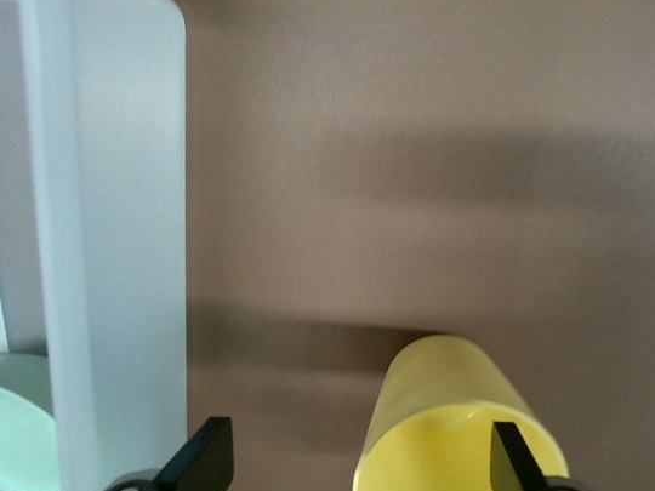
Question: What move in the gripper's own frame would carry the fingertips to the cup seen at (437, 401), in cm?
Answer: I'd say 2.6 cm to the right, 1.8 cm up and 0.2 cm back.

